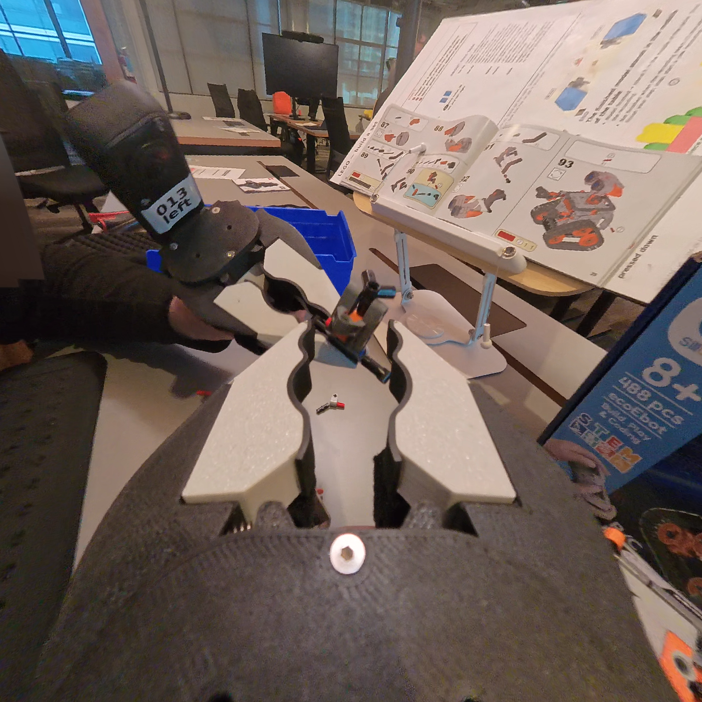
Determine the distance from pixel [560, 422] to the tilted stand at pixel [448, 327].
Somewhere around 22.9 centimeters.
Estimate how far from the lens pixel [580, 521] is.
Approximately 5.8 centimeters.
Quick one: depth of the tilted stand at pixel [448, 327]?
47.4 centimeters, roughly.
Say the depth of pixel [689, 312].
Depth: 17.6 centimeters.
